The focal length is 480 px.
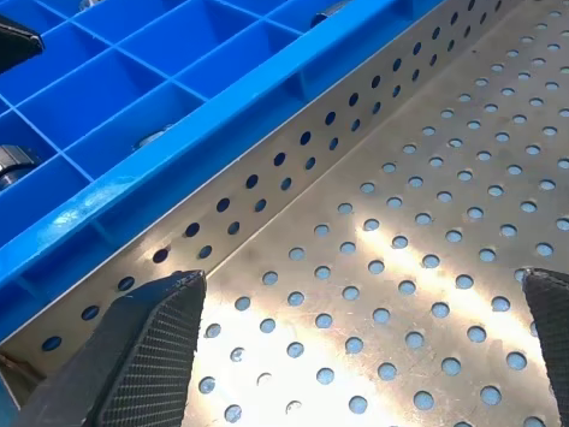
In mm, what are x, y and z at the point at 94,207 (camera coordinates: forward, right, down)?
(166, -65, -2)

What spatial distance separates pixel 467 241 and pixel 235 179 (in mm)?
106

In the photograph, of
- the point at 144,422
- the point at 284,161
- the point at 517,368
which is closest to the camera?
the point at 144,422

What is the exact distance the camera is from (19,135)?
24.2 centimetres

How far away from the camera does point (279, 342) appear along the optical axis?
0.639 ft

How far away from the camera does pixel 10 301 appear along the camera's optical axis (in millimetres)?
164

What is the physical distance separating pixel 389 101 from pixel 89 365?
0.223 metres

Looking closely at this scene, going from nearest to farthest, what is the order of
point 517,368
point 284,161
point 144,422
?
1. point 144,422
2. point 517,368
3. point 284,161

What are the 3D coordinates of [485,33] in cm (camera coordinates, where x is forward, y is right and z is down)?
(29.4, 12.6, -11.3)

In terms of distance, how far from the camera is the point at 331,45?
0.206 metres

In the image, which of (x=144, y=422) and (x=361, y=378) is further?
(x=361, y=378)

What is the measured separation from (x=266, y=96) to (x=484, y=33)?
0.172 meters

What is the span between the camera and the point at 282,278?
0.213 meters

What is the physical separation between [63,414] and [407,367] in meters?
0.146

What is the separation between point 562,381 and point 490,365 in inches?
3.81

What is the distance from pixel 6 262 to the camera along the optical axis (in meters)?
0.158

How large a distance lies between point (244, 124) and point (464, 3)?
0.496ft

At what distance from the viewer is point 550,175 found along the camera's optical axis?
0.728 feet

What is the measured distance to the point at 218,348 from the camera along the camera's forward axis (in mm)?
198

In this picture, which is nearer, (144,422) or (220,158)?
(144,422)

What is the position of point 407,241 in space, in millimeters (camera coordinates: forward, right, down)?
(214, 56, 13)

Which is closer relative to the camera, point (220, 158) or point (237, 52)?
point (220, 158)

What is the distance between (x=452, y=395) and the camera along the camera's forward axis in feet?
0.552
